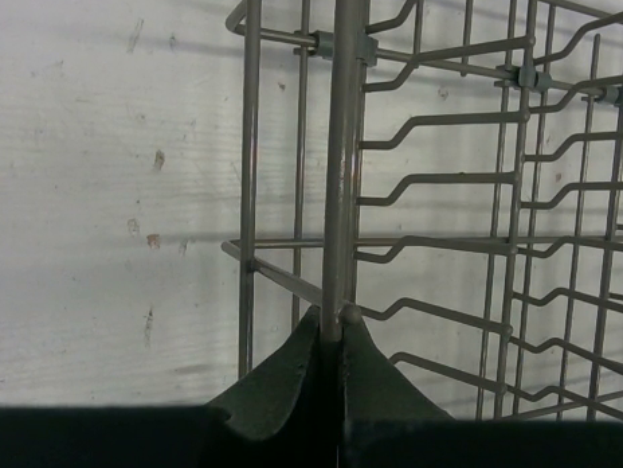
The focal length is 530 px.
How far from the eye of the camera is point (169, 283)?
0.767 feet

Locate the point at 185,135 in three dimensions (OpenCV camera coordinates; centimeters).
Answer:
(-5.3, -4.2, 23.0)

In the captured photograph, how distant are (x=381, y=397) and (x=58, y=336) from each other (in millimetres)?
177

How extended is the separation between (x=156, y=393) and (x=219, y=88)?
0.447ft

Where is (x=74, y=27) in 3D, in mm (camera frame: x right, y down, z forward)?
(-90, -79, 210)

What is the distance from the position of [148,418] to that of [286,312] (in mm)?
215

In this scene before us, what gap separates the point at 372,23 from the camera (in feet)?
0.800

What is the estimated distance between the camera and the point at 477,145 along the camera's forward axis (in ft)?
0.935

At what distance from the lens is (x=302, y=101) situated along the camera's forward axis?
0.768ft

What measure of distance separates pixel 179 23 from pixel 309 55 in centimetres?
5.6

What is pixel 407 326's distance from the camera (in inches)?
11.42

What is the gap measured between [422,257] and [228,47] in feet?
0.472

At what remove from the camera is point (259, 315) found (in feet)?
0.795

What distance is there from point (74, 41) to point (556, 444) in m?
0.226

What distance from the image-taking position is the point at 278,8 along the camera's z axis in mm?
230

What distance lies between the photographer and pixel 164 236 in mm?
231

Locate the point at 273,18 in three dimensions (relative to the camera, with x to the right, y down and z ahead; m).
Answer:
(-0.016, -0.093, 0.229)

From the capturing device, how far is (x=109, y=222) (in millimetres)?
222
